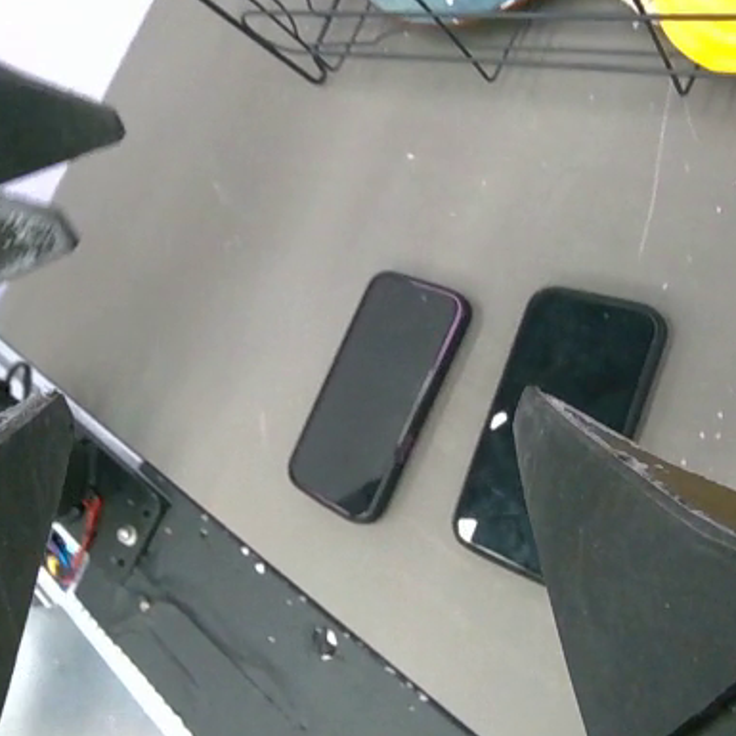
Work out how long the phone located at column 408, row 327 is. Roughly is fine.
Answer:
~0.15 m
